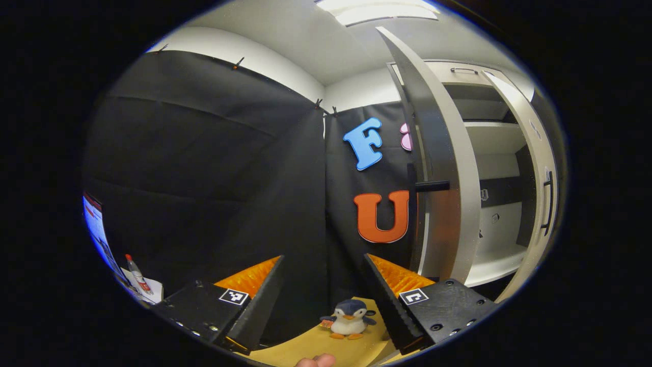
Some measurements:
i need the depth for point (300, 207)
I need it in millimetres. 833 mm or so.
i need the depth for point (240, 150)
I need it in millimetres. 602 mm or so.
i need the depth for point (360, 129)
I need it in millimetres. 929 mm or so.
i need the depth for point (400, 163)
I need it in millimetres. 768 mm or so.
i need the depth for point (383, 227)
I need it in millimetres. 773 mm or so.
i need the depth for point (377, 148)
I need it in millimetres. 855 mm or so.
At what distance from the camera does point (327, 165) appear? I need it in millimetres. Estimated at 1056 mm.
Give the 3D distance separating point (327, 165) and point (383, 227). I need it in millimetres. About 560 mm, straight-line.
